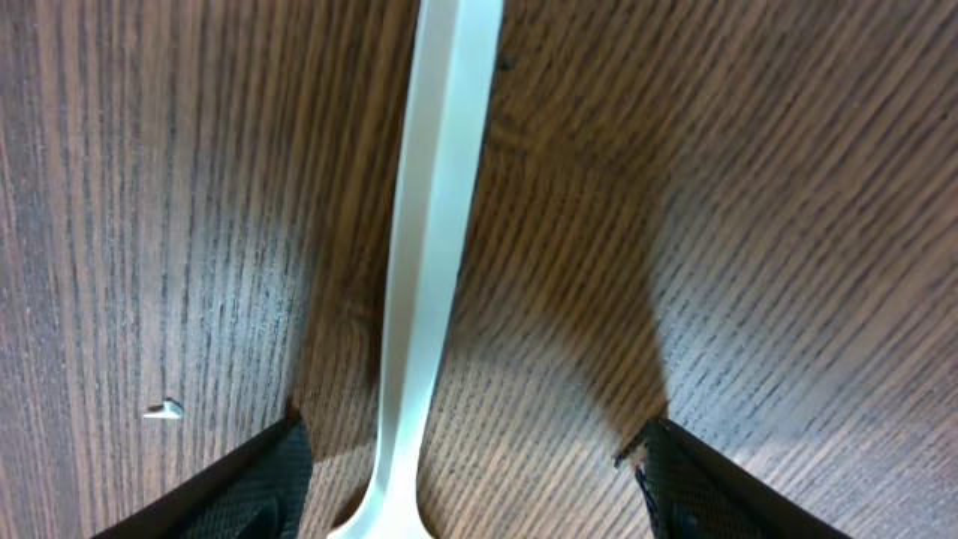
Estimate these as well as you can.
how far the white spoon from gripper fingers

73 mm

